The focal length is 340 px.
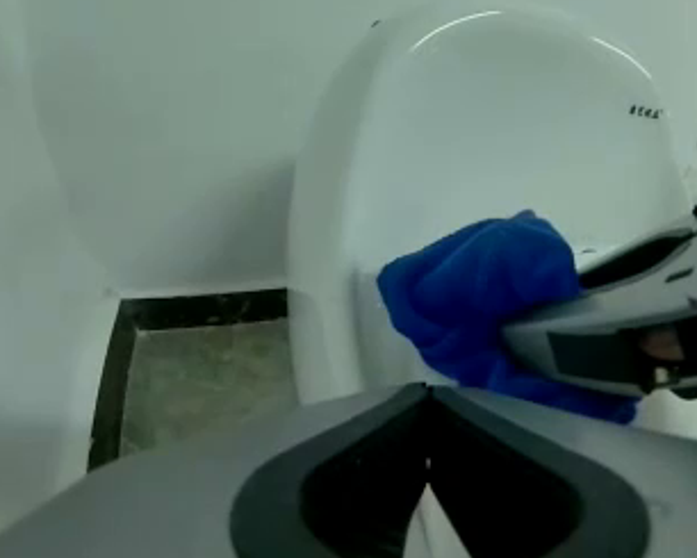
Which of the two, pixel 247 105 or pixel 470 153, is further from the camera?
pixel 247 105

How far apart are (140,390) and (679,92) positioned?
1.32 meters

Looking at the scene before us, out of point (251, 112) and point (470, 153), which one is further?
point (251, 112)

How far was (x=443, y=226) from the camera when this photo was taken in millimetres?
216

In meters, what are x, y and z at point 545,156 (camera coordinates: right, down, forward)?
(0.153, -0.095, 0.229)

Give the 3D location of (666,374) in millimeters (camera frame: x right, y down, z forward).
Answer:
(91, 33, 76)

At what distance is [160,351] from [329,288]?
0.62 metres

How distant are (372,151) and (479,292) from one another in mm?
92

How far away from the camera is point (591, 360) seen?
0.312 ft

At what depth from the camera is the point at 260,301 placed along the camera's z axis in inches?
27.42

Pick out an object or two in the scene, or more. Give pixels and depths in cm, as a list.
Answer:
- cloth [472, 292]: 14.1 cm

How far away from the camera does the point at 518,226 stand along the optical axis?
139 mm

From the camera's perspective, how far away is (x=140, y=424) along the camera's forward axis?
568 millimetres

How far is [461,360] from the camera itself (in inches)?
5.76

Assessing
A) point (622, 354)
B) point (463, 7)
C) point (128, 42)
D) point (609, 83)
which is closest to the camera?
point (622, 354)

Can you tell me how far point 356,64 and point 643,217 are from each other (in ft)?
1.09

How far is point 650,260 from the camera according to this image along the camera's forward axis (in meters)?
0.11

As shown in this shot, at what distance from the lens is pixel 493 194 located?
8.91 inches
